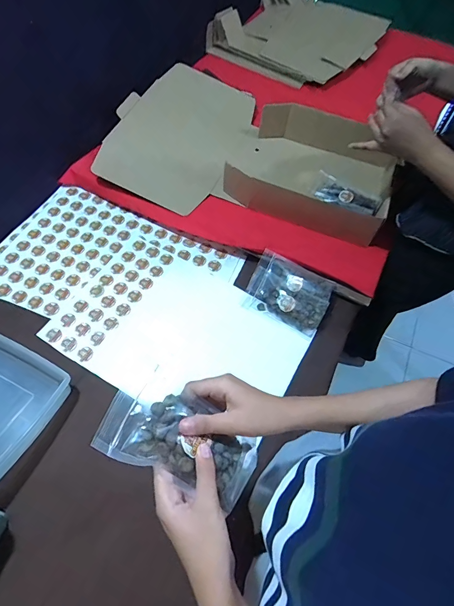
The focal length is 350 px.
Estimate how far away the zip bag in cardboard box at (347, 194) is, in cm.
86.3
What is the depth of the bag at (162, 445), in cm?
35.7
